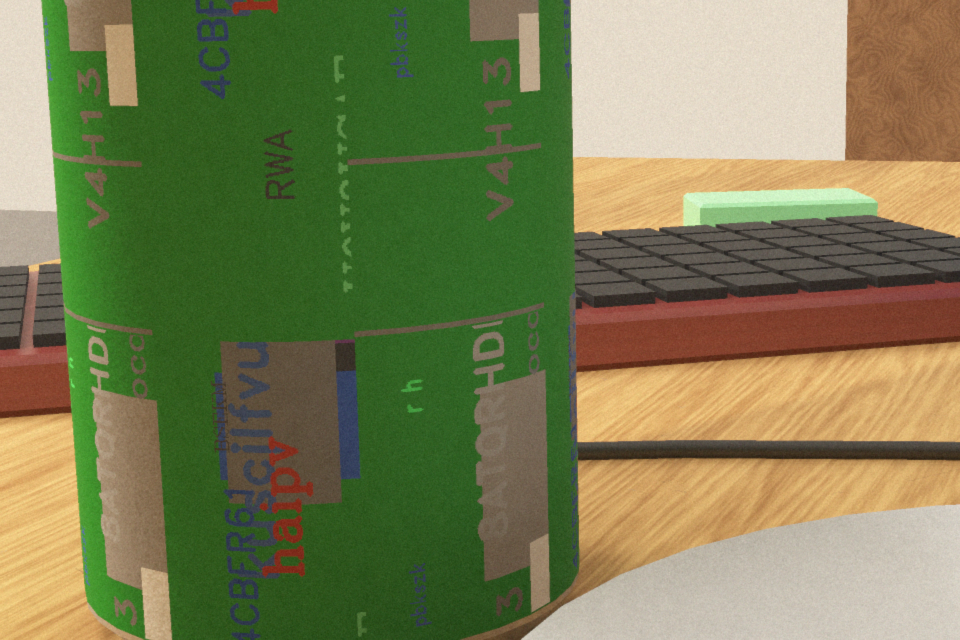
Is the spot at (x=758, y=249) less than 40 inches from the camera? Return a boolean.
true
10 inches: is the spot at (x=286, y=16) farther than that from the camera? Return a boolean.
false
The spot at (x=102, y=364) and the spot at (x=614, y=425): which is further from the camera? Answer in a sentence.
Checking the spot at (x=102, y=364) against the spot at (x=614, y=425), the farther from the camera turns out to be the spot at (x=614, y=425).
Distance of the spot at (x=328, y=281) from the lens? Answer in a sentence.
The camera is separated from the spot at (x=328, y=281) by 8.2 inches.
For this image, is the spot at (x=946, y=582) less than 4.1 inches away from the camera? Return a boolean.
false
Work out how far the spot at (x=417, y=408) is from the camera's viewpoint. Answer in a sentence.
Relative to the camera, the spot at (x=417, y=408) sits at a depth of 8.4 inches.
